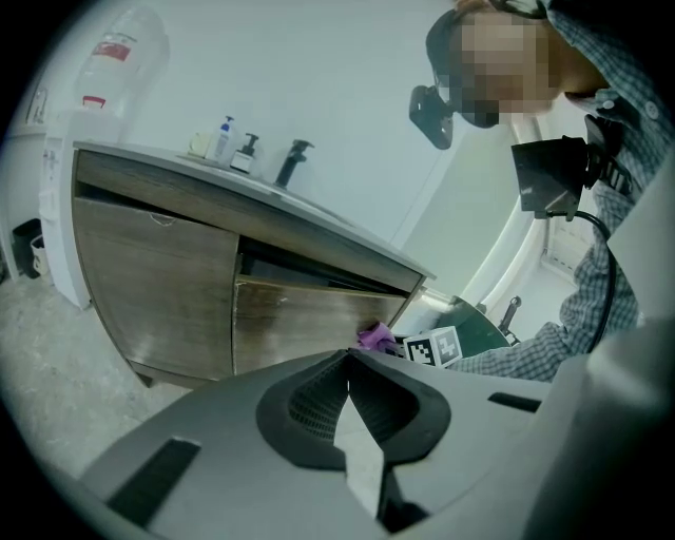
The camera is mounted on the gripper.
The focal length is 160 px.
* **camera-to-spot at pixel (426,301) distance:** 147 cm.
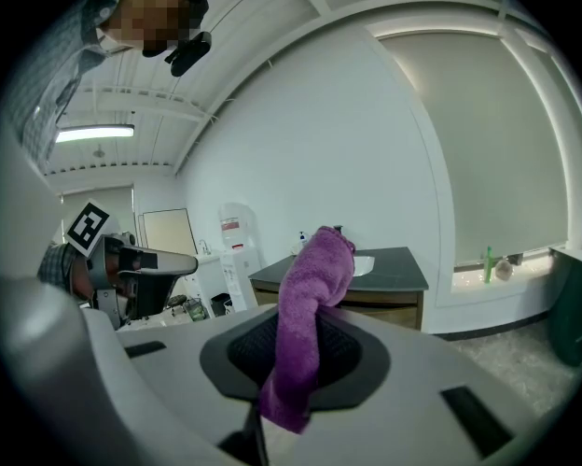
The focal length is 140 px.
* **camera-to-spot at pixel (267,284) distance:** 70 cm.
